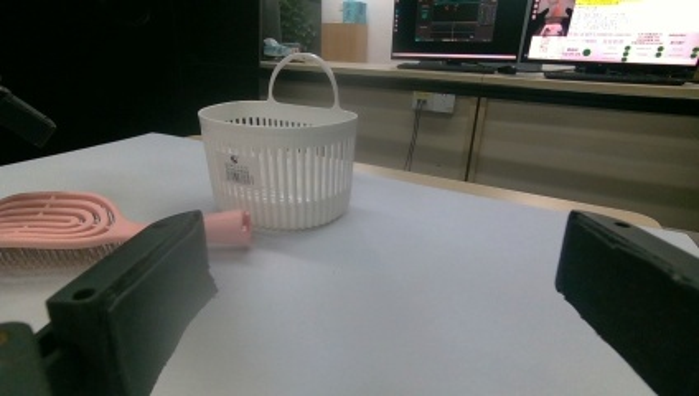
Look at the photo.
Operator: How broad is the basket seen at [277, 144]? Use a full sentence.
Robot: The real width of the basket seen at [277, 144] is roughly 14.4 centimetres.
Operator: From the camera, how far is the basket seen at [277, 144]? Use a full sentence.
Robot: The basket seen at [277, 144] is at a depth of 29.9 centimetres.
